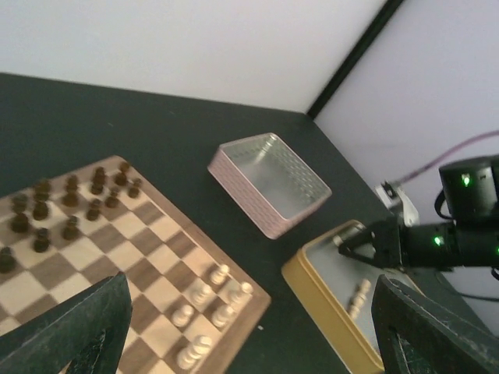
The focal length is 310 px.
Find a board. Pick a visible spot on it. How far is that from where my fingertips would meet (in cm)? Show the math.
Where the fingertips would meet: at (252, 294), depth ≈ 9.6 cm
Board: at (143, 238), depth ≈ 35.8 cm
Ahead = object depth − fingertip depth = 35.8 − 9.6 = 26.2 cm
Right of the fingertips ≈ -12.7 cm
Down from the fingertips ≈ 2.5 cm
Total distance = √(ahead² + right² + down²) = √(26.2² + (-12.7)² + 2.5²) = 29.2 cm
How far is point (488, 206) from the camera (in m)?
0.32
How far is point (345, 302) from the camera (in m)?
0.47
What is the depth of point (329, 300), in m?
0.40
